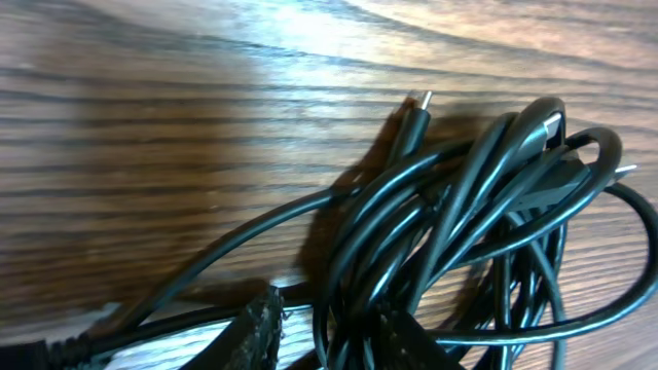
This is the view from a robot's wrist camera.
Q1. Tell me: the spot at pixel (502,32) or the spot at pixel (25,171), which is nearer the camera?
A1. the spot at pixel (25,171)

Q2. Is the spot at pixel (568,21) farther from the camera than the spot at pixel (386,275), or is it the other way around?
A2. the spot at pixel (568,21)

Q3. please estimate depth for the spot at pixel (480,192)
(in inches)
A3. 3.3 inches

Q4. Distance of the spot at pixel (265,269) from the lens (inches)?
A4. 3.9 inches

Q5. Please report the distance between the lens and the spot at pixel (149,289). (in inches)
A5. 3.4 inches

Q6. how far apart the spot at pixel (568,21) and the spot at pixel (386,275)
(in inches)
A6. 4.3 inches

